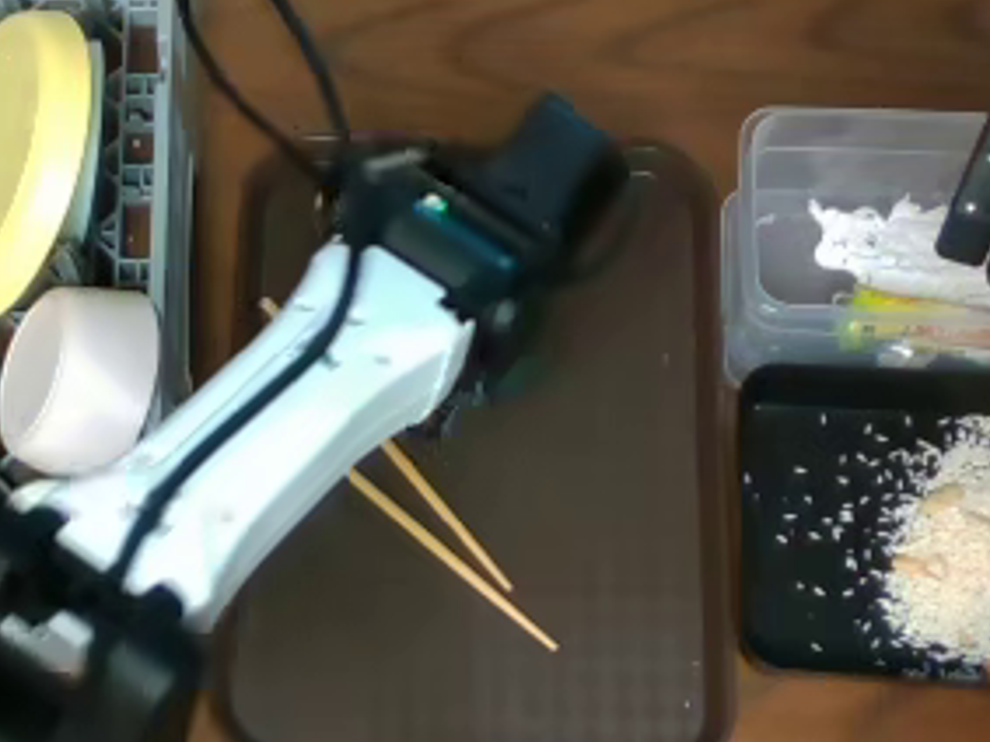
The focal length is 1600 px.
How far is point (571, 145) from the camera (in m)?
0.668
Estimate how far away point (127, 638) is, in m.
0.468
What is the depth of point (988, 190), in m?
0.649
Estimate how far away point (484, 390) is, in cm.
78.7
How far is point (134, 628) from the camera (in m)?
0.470
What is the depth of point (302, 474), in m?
0.535
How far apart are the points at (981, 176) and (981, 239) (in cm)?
2.9
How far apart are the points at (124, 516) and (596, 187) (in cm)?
29.5
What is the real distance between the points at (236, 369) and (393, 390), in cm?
6.0
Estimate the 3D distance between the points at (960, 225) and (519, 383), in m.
0.219
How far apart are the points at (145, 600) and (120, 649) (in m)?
0.018
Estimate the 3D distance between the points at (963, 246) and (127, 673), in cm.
40.8
